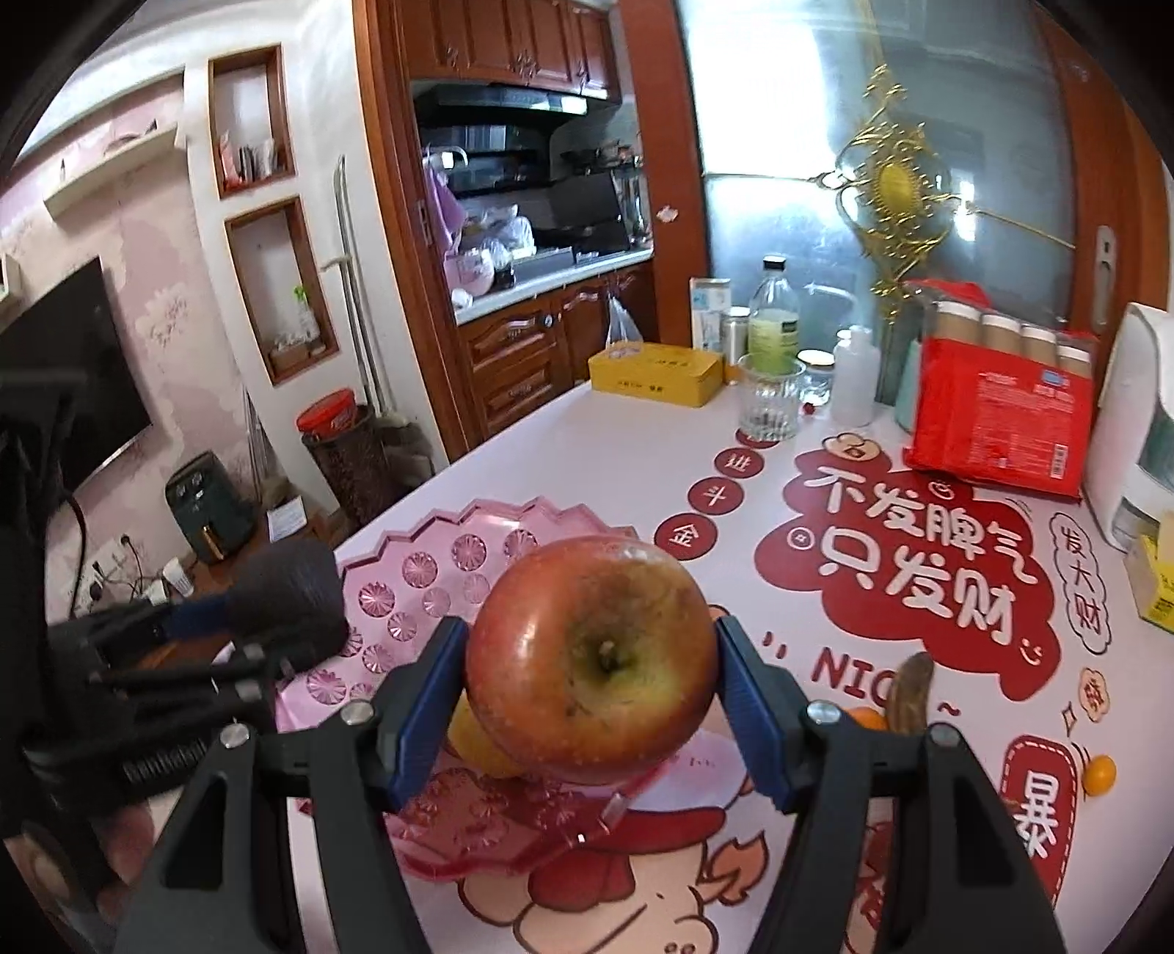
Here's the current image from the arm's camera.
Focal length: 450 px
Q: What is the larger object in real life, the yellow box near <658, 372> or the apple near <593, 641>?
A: yellow box
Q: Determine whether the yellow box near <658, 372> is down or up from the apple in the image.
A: up
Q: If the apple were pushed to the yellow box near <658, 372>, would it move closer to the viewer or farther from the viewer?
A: farther
